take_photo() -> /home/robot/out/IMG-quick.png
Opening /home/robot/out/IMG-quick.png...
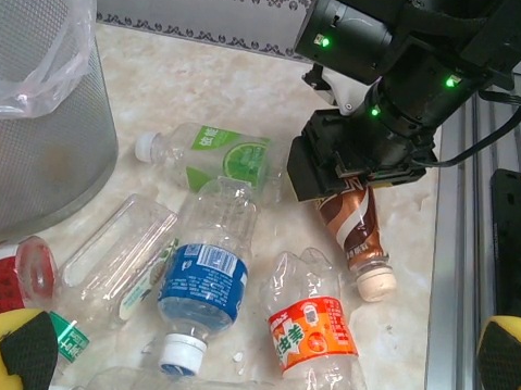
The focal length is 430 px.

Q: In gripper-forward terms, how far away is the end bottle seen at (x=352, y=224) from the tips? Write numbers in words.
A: Twenty-five centimetres
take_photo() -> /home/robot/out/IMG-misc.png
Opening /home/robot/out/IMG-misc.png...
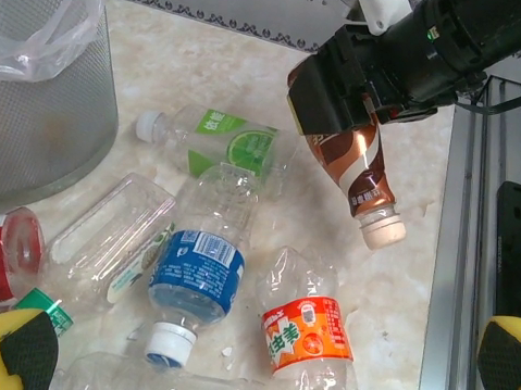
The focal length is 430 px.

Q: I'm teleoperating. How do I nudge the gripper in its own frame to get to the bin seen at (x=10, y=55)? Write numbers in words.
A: Left sixteen centimetres, up two centimetres, forward twenty centimetres
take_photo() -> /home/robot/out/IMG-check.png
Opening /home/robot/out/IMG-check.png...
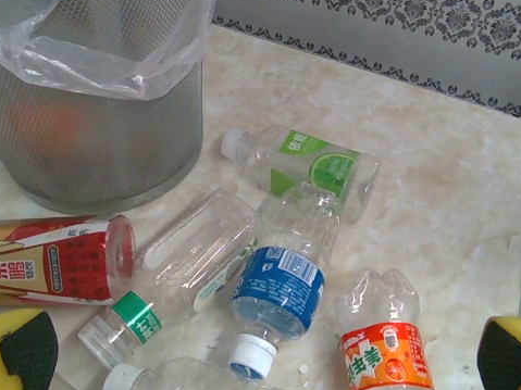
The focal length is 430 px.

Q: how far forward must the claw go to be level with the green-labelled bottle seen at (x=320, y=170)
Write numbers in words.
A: Thirty centimetres
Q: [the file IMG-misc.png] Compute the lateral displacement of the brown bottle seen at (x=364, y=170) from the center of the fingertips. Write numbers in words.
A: Right eight centimetres
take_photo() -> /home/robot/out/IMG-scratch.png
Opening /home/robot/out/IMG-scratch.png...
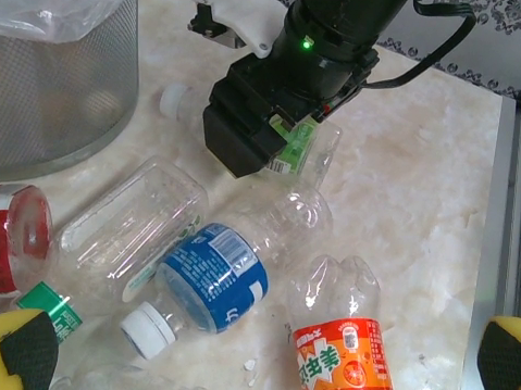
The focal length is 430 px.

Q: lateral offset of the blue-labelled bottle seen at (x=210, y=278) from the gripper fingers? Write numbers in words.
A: Left three centimetres
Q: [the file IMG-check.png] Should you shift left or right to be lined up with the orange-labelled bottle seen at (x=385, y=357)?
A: Right
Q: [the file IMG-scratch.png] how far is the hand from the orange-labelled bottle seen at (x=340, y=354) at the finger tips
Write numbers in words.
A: Eighteen centimetres
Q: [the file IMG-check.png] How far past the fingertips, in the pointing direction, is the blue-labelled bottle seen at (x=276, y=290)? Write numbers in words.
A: Seventeen centimetres
